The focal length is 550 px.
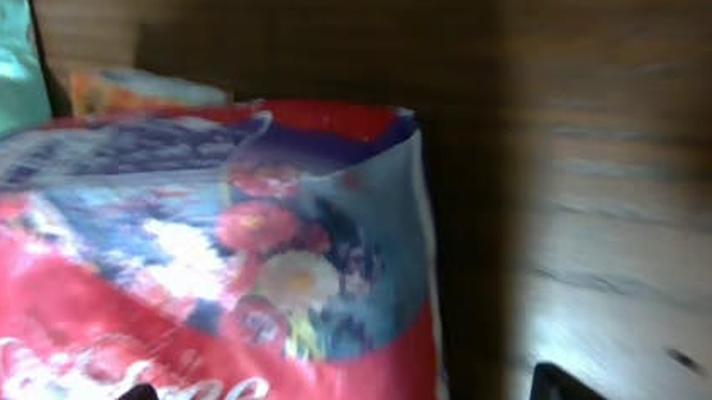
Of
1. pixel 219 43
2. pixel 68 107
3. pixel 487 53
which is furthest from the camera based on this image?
pixel 68 107

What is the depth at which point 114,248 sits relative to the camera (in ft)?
0.366

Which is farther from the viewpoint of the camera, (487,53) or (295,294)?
(487,53)

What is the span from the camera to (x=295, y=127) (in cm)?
11.7

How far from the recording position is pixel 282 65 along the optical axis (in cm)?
16.0

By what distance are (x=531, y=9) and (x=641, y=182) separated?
0.044 metres

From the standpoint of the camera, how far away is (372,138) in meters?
0.110

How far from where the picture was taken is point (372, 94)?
148mm

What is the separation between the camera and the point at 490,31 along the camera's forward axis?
12.8cm

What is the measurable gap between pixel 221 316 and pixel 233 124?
4.3 cm

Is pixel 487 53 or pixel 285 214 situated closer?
pixel 285 214

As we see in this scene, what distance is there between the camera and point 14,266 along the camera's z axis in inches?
4.77

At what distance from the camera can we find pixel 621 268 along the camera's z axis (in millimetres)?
127

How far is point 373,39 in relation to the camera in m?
0.143

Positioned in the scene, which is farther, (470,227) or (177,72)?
(177,72)

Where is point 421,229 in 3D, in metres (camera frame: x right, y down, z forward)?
(0.013, 0.006, 0.115)

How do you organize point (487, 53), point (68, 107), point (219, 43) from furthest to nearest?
point (68, 107) → point (219, 43) → point (487, 53)

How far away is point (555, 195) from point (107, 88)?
134 mm

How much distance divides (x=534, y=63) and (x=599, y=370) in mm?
76

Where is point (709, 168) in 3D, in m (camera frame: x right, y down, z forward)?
(0.071, -0.006, 0.113)

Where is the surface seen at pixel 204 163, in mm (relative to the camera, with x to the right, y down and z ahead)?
(-31, -7, 110)

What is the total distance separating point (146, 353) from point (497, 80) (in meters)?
0.101

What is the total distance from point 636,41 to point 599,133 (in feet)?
0.064
